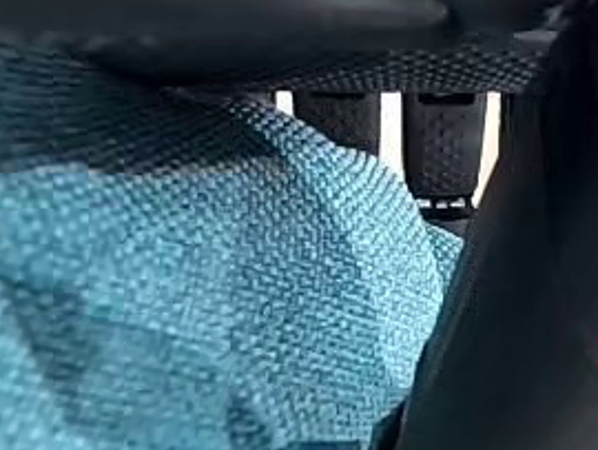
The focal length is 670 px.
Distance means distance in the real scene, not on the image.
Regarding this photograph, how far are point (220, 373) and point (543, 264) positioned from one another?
4.4cm

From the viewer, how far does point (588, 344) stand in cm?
6.0

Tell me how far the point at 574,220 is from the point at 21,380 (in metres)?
0.060

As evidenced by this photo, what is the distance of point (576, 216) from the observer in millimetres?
59

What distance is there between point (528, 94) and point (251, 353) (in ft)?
0.154

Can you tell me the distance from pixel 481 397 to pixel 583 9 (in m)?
0.043

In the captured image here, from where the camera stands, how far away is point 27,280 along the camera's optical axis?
81 mm

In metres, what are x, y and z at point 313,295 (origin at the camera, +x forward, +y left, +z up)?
(0.093, -0.002, -0.009)

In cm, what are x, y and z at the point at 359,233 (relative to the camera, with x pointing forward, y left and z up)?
(10.1, -0.9, -0.1)

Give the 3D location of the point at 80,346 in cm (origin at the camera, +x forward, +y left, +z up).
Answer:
(8.3, 2.3, -1.3)

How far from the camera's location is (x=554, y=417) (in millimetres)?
65

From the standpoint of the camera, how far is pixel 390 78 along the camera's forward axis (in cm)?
8.2

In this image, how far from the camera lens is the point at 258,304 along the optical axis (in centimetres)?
9.0

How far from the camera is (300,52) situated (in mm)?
77

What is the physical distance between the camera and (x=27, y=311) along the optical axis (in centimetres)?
8.1

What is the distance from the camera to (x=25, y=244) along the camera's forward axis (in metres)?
0.082

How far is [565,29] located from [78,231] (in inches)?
2.33
